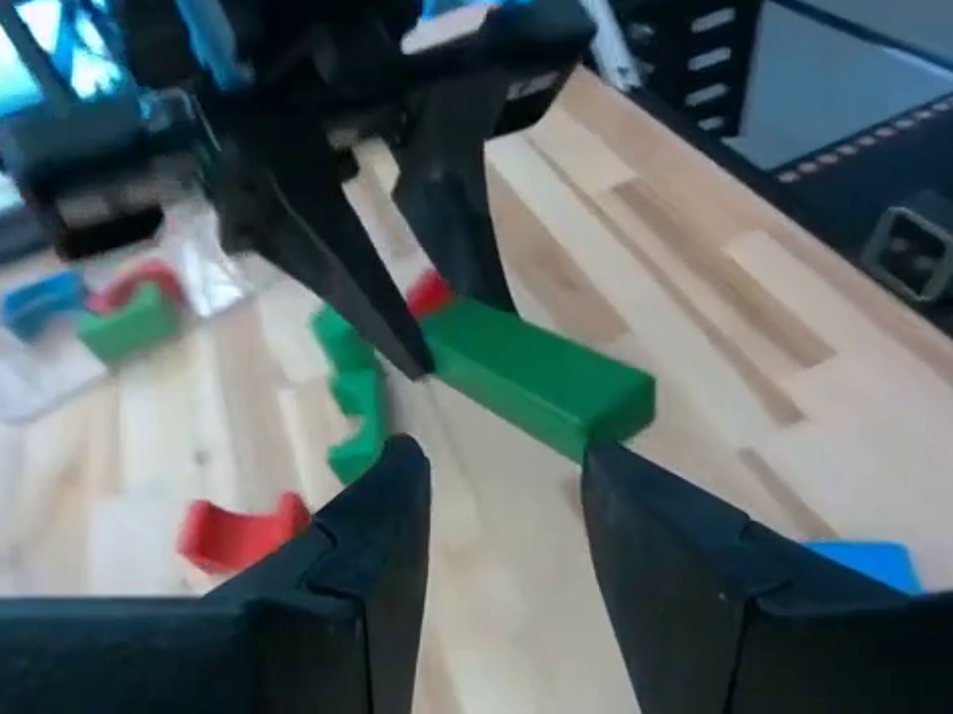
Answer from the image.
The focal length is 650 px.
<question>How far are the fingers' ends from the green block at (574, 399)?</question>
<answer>5.2 centimetres</answer>
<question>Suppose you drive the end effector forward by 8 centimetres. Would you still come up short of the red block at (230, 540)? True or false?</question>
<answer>true</answer>
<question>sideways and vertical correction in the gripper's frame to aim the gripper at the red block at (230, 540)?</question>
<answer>12.6 centimetres to the left and 15.5 centimetres down</answer>
